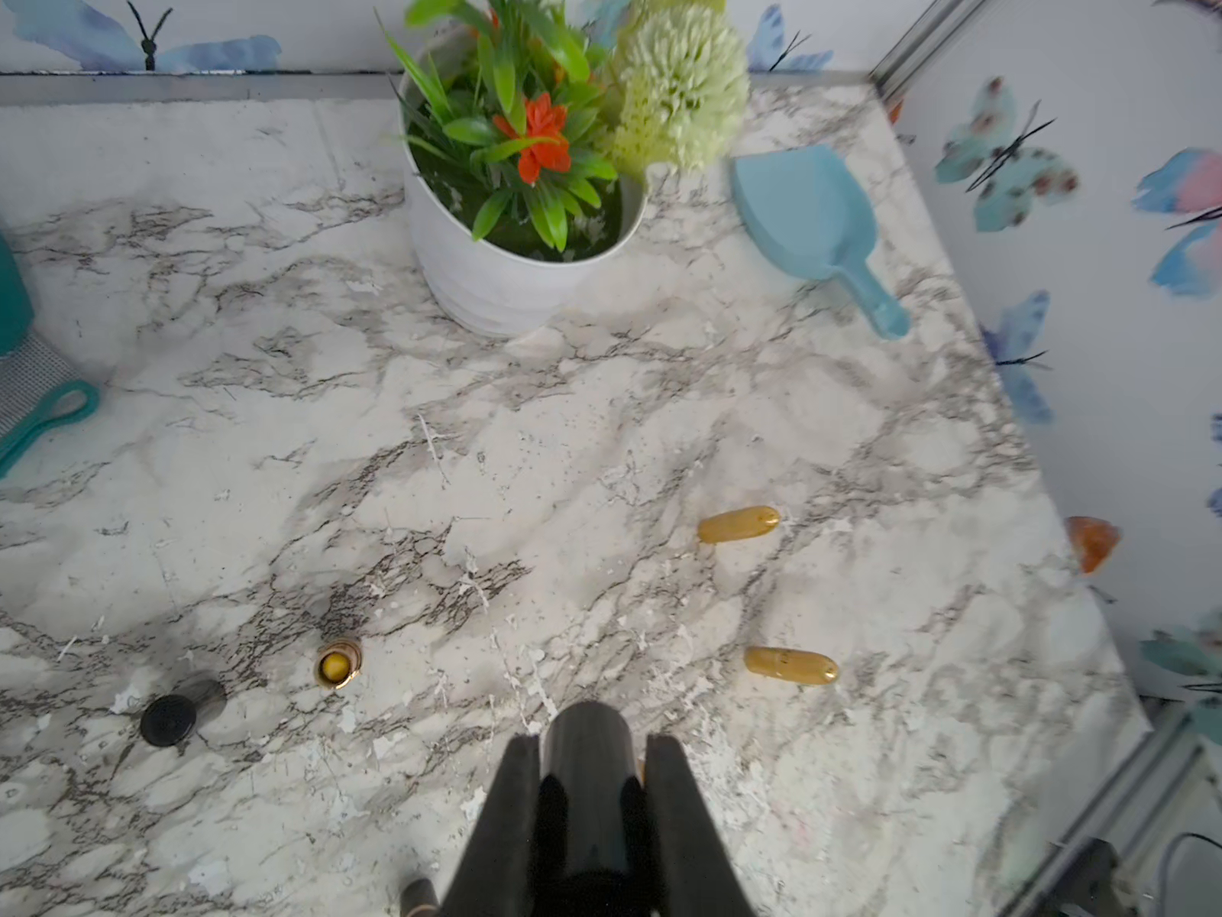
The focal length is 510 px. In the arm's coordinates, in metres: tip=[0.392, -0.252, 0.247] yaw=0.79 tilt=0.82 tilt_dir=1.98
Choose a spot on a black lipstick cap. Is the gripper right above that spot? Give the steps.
Black lipstick cap: pixel (585, 765)
Going straight down, the gripper lands at: (581, 758)
Gap right in the image ≈ -0.003 m
Gap up in the image ≈ 0.001 m
Image right, in the arm's axes = (cos(yaw), sin(yaw)) = (cos(0.79), sin(0.79)) = (0.704, 0.710)
Image up, in the arm's axes = (-sin(yaw), cos(yaw)) = (-0.710, 0.704)
Move = gap right * image right + gap up * image up = -0.003 * (0.704, 0.710) + 0.001 * (-0.710, 0.704) = (-0.003, -0.001) m
New position = tip + move = (0.392, -0.252) + (-0.003, -0.001) = (0.389, -0.253) m
Distance to move = sqrt((-0.003)^2 + (-0.001)^2) = 0.003 m
Lined up (within 0.02 m)? 0.003 < 0.02, so yes
